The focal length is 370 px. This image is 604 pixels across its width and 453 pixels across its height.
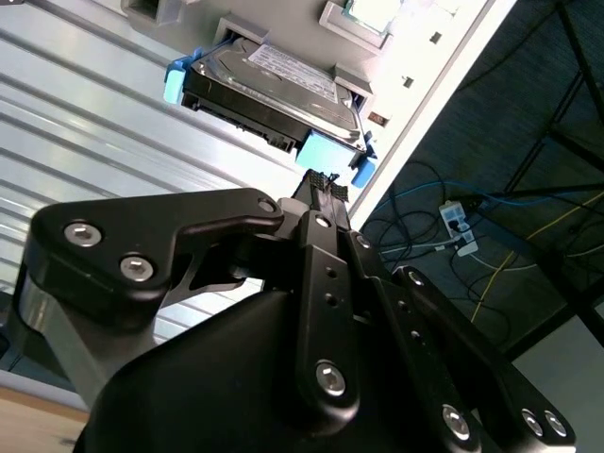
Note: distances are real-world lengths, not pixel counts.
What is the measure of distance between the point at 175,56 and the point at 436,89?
0.752 feet

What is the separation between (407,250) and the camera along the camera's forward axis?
139.5cm

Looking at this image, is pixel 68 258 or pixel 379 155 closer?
pixel 68 258

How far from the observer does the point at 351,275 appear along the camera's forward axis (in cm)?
11.3

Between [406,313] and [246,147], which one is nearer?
[406,313]

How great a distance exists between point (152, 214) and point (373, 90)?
28.1 centimetres

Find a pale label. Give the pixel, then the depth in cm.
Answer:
[293,71], 25.1 cm

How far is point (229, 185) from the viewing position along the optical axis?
38.8cm

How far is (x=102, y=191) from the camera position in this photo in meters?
0.400

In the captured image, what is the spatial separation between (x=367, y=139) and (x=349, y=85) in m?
0.088

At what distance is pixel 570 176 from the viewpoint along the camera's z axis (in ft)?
3.843

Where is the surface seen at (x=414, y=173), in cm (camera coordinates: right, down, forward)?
(37.6, -16.9, 122.5)

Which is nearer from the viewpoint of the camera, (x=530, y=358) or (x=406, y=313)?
(x=406, y=313)

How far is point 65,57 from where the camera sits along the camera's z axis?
1.072 ft

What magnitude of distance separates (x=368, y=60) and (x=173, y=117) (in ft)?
0.608

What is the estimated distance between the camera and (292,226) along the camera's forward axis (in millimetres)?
121

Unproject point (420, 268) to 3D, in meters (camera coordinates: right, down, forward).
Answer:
(0.461, 0.168, 1.432)

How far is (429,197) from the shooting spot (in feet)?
4.169
